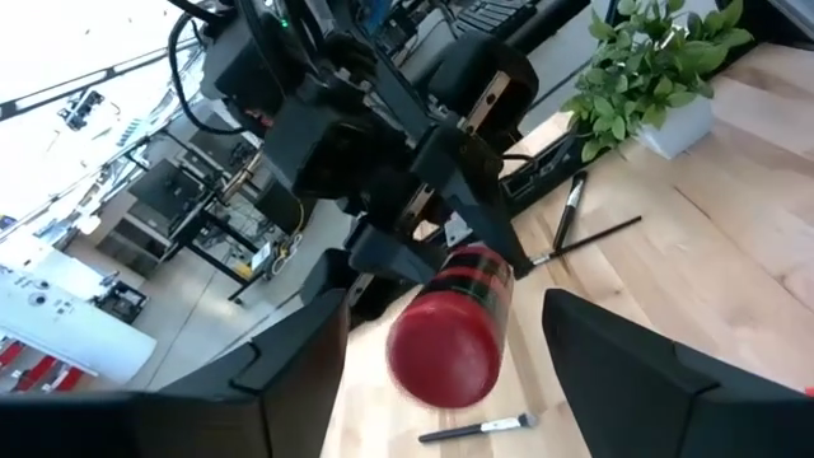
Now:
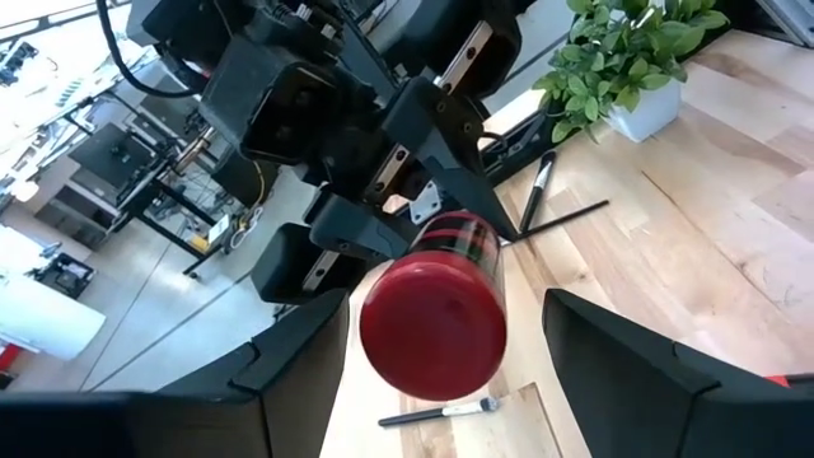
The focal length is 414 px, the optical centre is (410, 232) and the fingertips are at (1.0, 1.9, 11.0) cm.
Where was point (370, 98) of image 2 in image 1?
[402, 140]
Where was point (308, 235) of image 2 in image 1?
[347, 260]
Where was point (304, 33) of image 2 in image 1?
[344, 92]
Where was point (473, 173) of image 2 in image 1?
[492, 207]
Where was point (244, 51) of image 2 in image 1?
[296, 111]
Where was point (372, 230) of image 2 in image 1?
[402, 258]
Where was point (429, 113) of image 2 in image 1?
[452, 157]
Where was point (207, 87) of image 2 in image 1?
[266, 138]
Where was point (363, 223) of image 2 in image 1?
[394, 250]
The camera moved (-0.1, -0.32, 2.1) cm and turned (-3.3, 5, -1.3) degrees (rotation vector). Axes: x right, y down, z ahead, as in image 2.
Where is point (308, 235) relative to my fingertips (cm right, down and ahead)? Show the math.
Same point in image 1: (347, 260)
Lens distortion: small
Without the rotation = (347, 260) rotated by (3.3, -5, 1.3) degrees = (309, 235)
Parallax in x = 309 - 308 = 1 px, too small to triangulate
Estimated depth ≈ 21.9 cm
Right of the camera = (x - centre x) · depth / focal length = (308 - 410) · 21.9 / 414 = -5.4 cm
Down from the camera = (y - centre y) · depth / focal length = (235 - 232) · 21.9 / 414 = 0.2 cm
From the fingertips = (right, down, depth) - fingertips = (-5.4, 0.2, 21.9) - (1.0, 1.9, 11.0) = (-6.4, -1.7, 10.9) cm
If I closed now, would that point be between the fingertips? no
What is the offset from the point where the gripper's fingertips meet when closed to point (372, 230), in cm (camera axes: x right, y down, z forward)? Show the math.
Same point in image 1: (402, 258)
Lens distortion: small
Without the rotation = (402, 258) rotated by (3.3, -5, 1.3) degrees = (365, 234)
Parallax in x = 365 - 372 = -7 px, too small to triangulate
Estimated depth ≈ 19.9 cm
Right of the camera = (x - centre x) · depth / focal length = (372 - 410) · 19.9 / 414 = -1.8 cm
Down from the camera = (y - centre y) · depth / focal length = (230 - 232) · 19.9 / 414 = -0.1 cm
From the fingertips = (right, down, depth) - fingertips = (-1.8, -0.1, 19.9) - (1.0, 1.9, 11.0) = (-2.8, -2.0, 8.9) cm
If I closed now, would that point be between the fingertips? no
